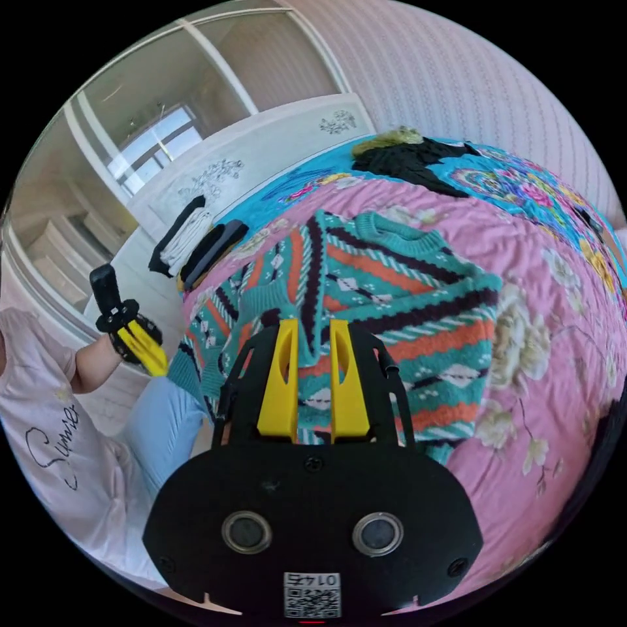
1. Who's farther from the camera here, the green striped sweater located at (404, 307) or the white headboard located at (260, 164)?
It would be the white headboard.
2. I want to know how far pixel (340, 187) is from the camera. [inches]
Roughly 22.3 in.
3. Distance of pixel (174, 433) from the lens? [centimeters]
Close to 32.0 cm.
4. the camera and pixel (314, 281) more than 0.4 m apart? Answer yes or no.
no
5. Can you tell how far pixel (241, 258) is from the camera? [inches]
Around 21.0 in.
